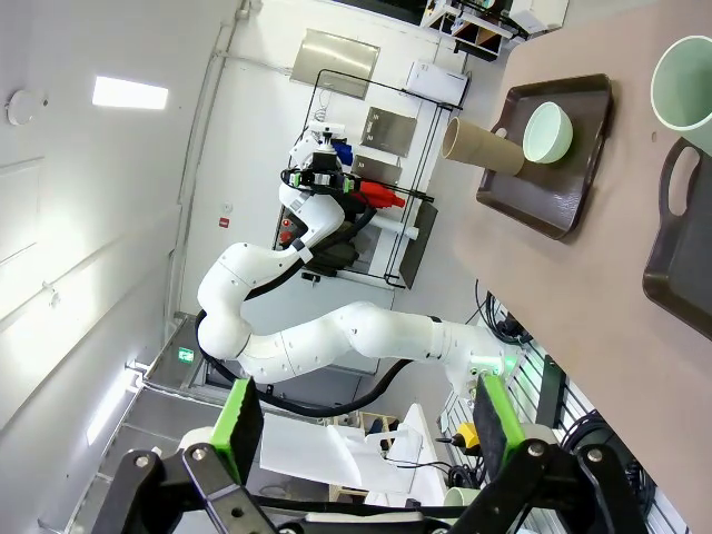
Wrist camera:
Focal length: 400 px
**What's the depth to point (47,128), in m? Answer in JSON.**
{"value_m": 1.51}

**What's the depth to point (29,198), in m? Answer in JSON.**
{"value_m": 1.53}

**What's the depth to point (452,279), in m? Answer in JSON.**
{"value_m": 3.04}

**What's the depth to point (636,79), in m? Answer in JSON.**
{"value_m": 0.45}

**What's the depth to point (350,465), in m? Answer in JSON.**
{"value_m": 1.01}

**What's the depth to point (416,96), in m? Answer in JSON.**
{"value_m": 3.57}

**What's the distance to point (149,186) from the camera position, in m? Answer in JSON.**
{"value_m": 3.00}

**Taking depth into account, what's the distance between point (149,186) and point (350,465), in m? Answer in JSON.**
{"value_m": 2.93}

